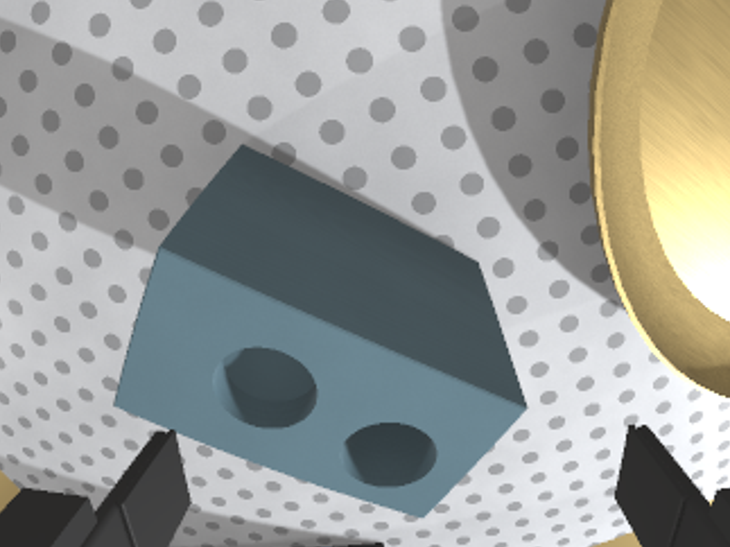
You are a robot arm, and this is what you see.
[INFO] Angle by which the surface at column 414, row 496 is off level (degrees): 1
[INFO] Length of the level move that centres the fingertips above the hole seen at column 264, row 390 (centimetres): 3
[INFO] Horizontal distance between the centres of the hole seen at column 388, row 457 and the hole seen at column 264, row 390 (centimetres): 4
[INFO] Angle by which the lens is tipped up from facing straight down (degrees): 28
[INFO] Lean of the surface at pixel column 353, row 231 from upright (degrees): 0
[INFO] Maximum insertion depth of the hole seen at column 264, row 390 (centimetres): 1
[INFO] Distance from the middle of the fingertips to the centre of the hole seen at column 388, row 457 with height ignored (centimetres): 2
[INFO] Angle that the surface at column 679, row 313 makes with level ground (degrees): 26
